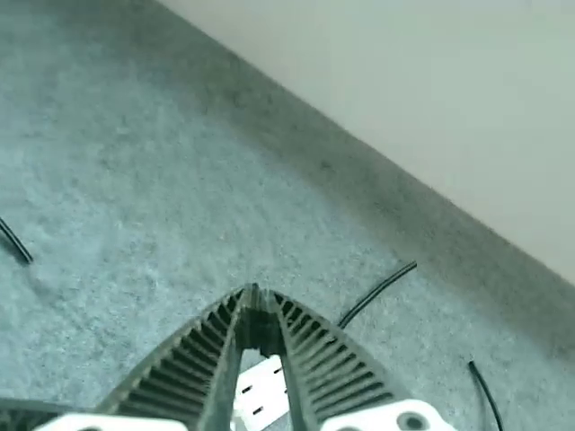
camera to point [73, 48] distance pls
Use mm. Estimated at 344mm.
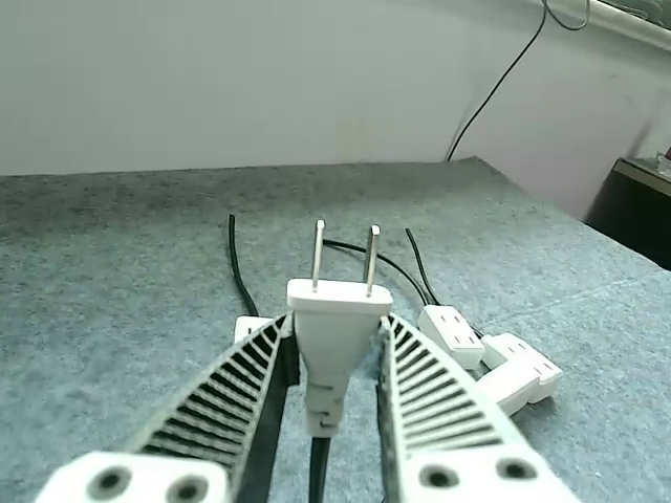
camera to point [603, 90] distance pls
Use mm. Estimated at 853mm.
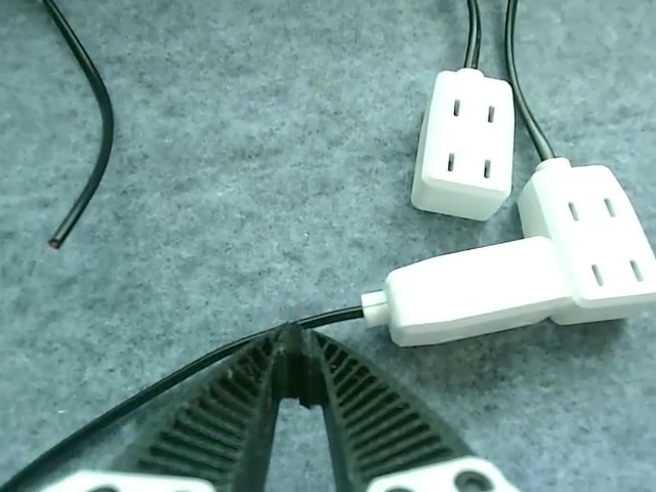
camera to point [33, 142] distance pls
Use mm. Estimated at 174mm.
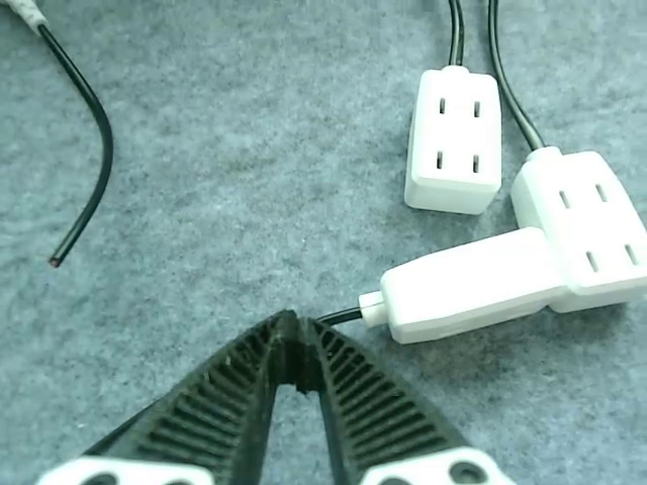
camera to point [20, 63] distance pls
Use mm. Estimated at 201mm.
